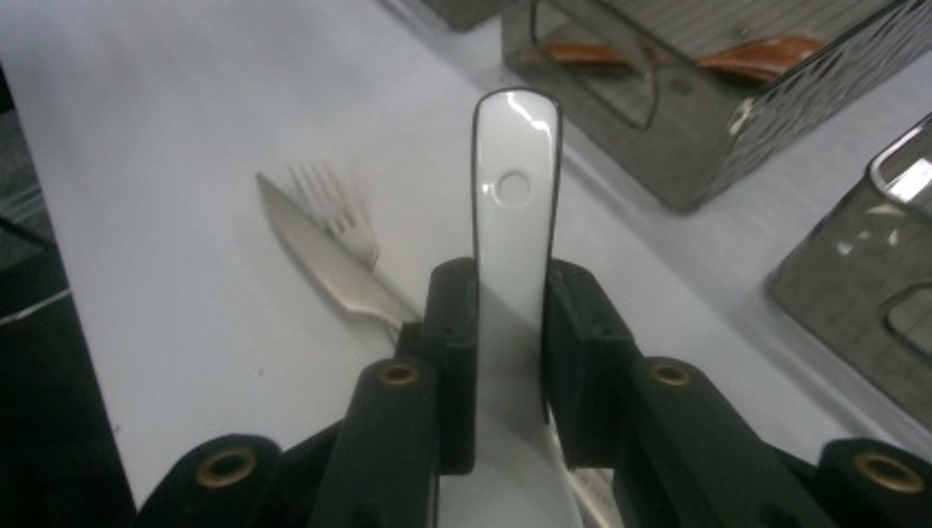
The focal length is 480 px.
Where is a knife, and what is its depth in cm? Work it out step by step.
Position in the image: (354, 287)
Endpoints: (314, 274), (339, 246)
Size in the image = √((339 - 314)² + (274 - 246)²) = 38 px
Real size ≈ 1.8 cm
Depth = focal length · real size / size in the image = 480 · 1.8 / 38 = 22.7 cm
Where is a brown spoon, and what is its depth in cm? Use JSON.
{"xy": [759, 60], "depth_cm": 26.0}
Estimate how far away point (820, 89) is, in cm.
20.3
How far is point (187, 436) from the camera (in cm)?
20.0
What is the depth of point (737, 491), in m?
0.046
